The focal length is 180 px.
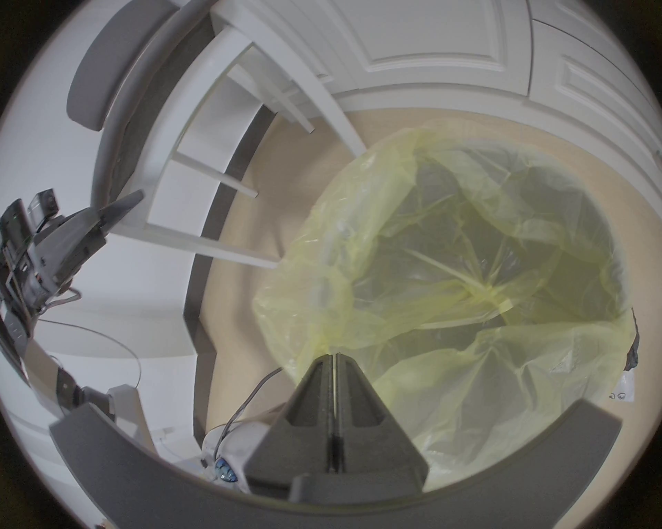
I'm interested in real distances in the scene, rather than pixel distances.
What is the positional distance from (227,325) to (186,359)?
0.826 ft

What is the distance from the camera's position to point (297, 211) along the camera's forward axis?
1.668ft

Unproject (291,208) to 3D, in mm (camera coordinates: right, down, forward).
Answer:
(-118, -173, 525)

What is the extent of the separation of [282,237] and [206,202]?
1.593ft

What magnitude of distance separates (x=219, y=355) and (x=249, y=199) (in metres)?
0.68

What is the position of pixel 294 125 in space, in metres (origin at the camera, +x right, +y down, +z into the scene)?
(-0.149, -0.574, 0.615)

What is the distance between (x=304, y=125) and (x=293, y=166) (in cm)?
15.0

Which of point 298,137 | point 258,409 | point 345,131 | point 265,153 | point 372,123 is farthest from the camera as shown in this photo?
point 265,153

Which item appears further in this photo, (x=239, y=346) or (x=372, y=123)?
(x=239, y=346)

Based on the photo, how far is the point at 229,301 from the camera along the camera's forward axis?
64.9cm

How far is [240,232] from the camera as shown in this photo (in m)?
0.67

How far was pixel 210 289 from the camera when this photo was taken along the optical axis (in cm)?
76.3

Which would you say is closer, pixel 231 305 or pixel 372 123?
pixel 372 123

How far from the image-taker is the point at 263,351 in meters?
0.51

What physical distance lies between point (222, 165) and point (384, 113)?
0.70 metres

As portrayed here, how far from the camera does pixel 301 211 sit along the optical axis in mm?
499

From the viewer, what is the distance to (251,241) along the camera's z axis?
61.5 cm

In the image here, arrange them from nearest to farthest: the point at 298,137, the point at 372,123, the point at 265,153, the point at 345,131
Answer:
1. the point at 345,131
2. the point at 372,123
3. the point at 298,137
4. the point at 265,153

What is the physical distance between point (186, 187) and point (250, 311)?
591 millimetres

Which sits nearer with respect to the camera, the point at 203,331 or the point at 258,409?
the point at 258,409

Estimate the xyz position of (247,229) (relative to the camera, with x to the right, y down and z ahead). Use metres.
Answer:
(-0.324, -0.139, 0.649)

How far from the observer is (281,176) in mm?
584

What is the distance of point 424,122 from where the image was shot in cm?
33.4
